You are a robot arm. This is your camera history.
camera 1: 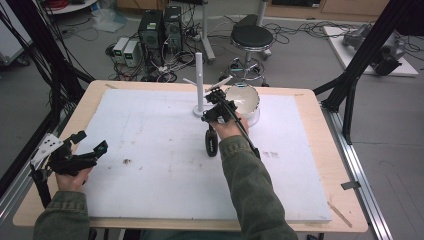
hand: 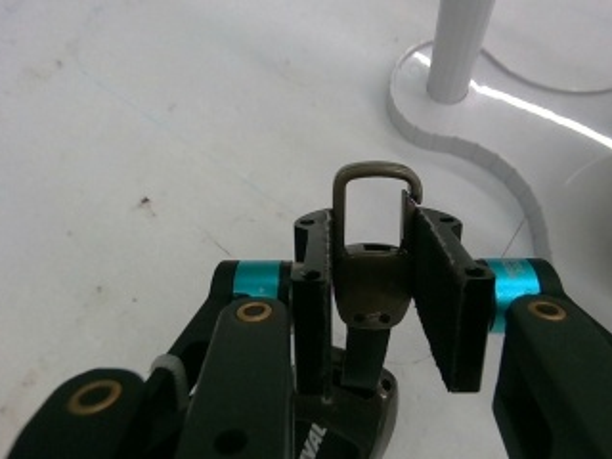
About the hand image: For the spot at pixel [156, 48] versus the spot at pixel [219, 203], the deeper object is the spot at pixel [156, 48].
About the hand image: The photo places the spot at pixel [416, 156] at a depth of 0.208 meters.
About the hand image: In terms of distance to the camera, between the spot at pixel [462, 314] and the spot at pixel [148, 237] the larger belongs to the spot at pixel [148, 237].
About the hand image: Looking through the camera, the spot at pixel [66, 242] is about 0.227 meters away.
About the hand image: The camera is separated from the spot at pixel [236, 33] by 0.247 meters.
